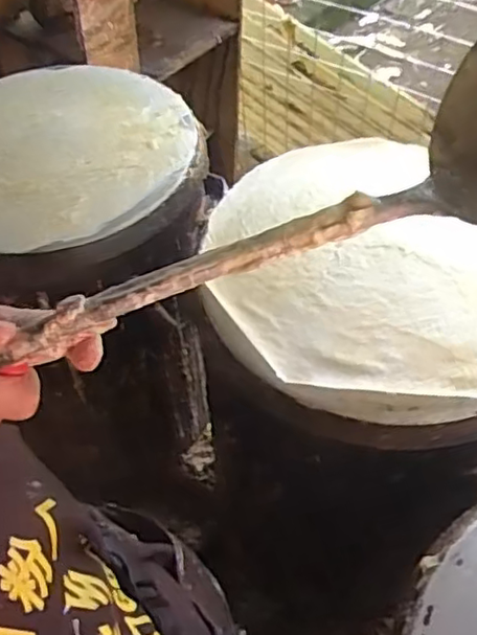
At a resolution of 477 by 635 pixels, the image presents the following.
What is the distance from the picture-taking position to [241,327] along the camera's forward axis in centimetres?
64.6

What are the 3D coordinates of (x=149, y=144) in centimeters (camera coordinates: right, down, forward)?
(-11.5, -22.1, 83.0)

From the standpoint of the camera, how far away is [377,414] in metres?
0.60

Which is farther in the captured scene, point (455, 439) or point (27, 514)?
point (455, 439)

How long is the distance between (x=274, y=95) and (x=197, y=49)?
371mm

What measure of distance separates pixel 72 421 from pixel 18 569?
2.329 ft

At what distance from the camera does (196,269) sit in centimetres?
28.8

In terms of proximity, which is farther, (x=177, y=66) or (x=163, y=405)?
(x=177, y=66)

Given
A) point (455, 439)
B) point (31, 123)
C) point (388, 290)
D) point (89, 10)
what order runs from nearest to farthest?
point (455, 439) < point (388, 290) < point (31, 123) < point (89, 10)

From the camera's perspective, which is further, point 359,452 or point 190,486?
point 190,486

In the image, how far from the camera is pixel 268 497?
0.82 metres

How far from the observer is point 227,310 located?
65.7cm

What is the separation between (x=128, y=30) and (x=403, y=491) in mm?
869

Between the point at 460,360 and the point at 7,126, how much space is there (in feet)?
2.05

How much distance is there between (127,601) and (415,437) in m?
0.31

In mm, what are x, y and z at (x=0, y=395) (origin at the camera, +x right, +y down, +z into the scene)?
(-112, 37, 304)

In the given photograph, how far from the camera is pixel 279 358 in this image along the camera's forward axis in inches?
24.88

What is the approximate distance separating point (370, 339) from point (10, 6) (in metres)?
1.13

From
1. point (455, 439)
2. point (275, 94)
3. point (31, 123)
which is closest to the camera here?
point (455, 439)

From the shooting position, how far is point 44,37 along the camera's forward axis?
1293 millimetres

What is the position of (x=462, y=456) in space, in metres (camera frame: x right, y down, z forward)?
(0.206, 0.128, 0.638)

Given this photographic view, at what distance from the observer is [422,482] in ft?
2.20

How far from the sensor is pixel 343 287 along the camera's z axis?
2.222 feet
